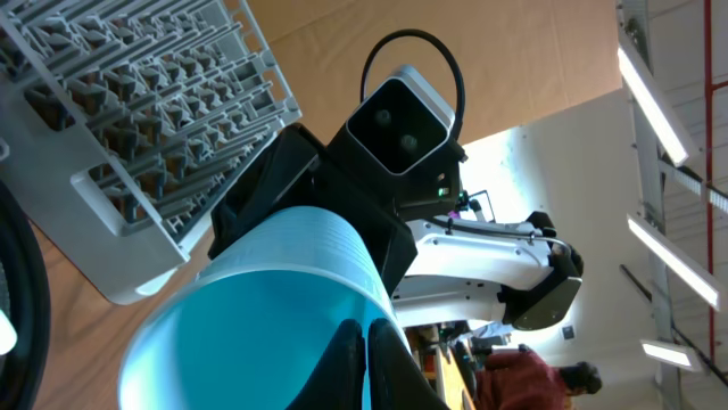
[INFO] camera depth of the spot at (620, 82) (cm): 84.9
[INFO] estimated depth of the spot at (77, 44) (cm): 39.2
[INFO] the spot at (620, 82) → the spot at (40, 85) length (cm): 103.1
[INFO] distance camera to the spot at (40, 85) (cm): 27.2
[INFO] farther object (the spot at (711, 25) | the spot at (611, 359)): spot at (611, 359)
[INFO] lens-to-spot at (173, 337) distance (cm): 10.5
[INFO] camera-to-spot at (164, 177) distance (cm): 44.8
